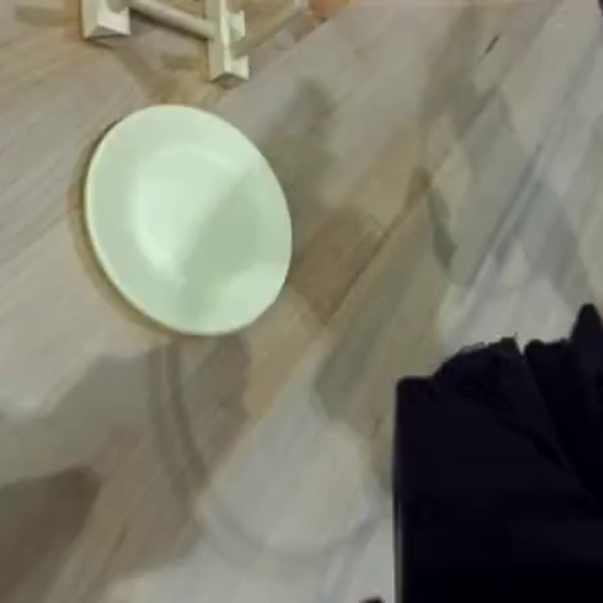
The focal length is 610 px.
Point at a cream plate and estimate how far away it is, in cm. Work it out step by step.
Position in the image: (186, 210)
Endpoints: (114, 128), (262, 312)
Apparent span = √((262 - 114)² + (312 - 128)²) = 236 px
True span ≈ 11.3 cm
Distance from the camera = focal length × true span / apparent span = 610 × 11.3 / 236 = 29.2 cm
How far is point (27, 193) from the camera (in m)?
0.26
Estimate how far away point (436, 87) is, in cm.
49.8
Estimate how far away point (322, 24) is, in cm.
40.6
